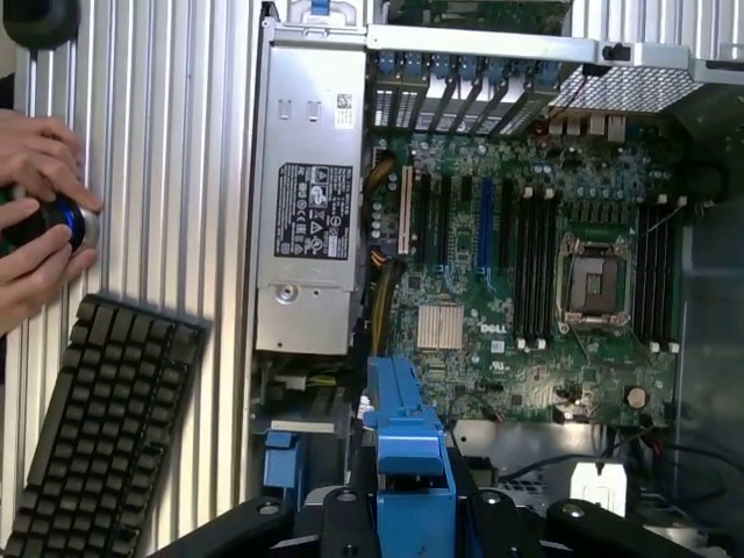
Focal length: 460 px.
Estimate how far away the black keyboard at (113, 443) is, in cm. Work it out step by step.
Physical size ≈ 12.2 cm
Endpoints: (45, 421), (163, 459)
Size in the image = sqrt((163 - 45)^2 + (459 - 421)^2) = 124 px
Depth = focal length * physical size / size in the image = 460 * 12.2 / 124 = 45.3 cm
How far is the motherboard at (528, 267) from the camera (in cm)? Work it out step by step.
Physical size ≈ 29.1 cm
Endpoints: (528, 136), (528, 421)
Size in the image = 421 - 136 = 285 px
Depth = focal length * physical size / size in the image = 460 * 29.1 / 285 = 47.0 cm
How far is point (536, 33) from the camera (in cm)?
44.0
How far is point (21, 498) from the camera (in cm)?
45.0
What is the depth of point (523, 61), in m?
0.317
